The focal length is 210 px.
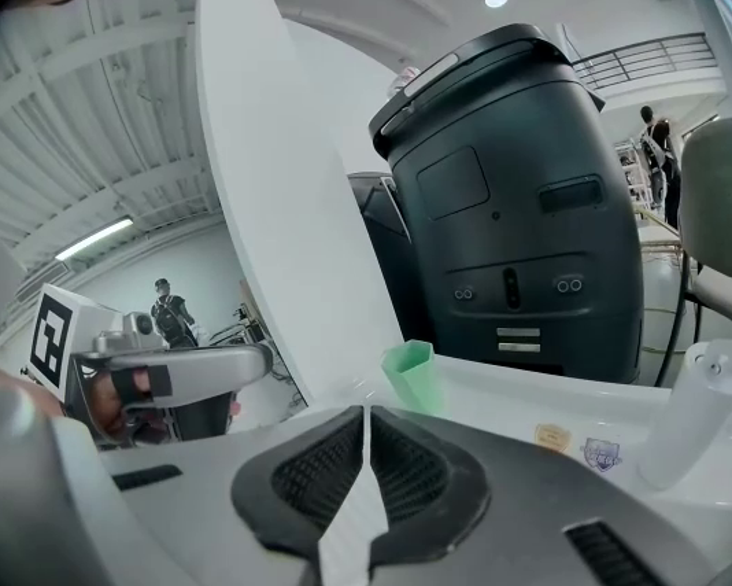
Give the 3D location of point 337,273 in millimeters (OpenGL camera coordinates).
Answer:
(-52, 36, -382)

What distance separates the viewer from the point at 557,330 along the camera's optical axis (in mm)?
330

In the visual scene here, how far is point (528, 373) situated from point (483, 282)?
25.7 cm

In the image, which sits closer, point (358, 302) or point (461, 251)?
point (358, 302)

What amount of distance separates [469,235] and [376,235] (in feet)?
1.41

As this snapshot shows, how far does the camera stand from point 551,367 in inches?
13.84

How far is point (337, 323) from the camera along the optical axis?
377mm

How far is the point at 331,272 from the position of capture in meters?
0.37

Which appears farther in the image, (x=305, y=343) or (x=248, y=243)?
(x=305, y=343)

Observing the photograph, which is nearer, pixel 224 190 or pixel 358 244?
pixel 224 190

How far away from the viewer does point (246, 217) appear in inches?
11.64

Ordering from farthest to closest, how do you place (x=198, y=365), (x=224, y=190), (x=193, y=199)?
1. (x=193, y=199)
2. (x=224, y=190)
3. (x=198, y=365)

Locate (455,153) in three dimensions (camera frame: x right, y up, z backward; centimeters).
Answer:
(18.5, 29.3, -36.9)

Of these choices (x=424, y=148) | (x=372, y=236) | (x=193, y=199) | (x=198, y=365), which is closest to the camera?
(x=198, y=365)

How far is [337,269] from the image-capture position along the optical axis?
38.3cm

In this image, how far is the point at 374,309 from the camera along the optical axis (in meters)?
0.43

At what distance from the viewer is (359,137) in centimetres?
93.8

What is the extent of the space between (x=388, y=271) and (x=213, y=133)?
26.62 inches

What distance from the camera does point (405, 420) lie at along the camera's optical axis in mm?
86

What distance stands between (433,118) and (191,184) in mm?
3455

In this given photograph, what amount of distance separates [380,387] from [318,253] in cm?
26.2

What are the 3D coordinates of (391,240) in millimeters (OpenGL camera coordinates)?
(102, 212, -827)

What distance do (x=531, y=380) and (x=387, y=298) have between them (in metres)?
0.31
